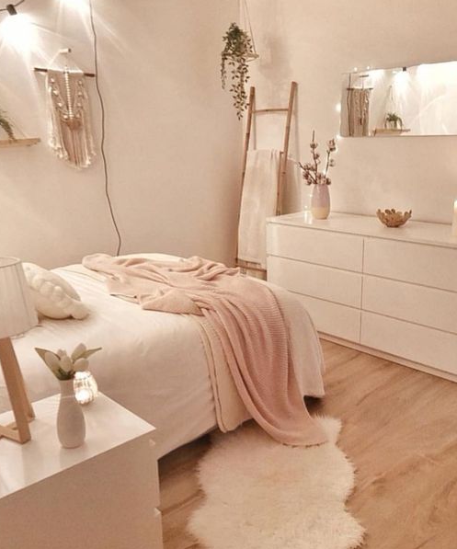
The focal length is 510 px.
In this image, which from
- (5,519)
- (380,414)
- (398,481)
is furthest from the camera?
(380,414)

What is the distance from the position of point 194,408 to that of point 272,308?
554 millimetres

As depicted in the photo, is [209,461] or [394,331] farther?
[394,331]

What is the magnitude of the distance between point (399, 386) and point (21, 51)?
2.81 meters

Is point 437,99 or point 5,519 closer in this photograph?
point 5,519

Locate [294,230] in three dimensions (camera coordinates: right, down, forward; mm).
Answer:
(430, -287, 3331)

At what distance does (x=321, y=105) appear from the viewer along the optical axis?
11.9 feet

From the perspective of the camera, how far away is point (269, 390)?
7.43 feet

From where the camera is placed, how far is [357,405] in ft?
8.32

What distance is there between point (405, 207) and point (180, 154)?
1.65 m

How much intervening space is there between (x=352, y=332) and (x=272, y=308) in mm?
1055

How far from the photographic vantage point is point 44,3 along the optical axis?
3014 millimetres

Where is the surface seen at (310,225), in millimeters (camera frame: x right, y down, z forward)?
(515, -307, 3224)

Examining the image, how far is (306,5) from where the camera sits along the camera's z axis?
140 inches

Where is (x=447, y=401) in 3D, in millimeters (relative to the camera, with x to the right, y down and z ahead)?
(1098, 637, 2557)

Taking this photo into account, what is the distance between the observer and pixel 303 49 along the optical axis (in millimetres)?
3656

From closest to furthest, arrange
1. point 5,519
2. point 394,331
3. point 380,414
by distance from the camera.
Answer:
1. point 5,519
2. point 380,414
3. point 394,331

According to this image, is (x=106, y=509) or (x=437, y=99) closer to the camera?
(x=106, y=509)

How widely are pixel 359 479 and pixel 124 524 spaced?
1004 mm

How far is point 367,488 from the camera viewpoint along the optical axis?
76.0 inches

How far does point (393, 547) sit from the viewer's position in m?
1.65

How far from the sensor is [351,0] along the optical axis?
329 cm

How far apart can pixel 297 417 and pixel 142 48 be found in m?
2.65
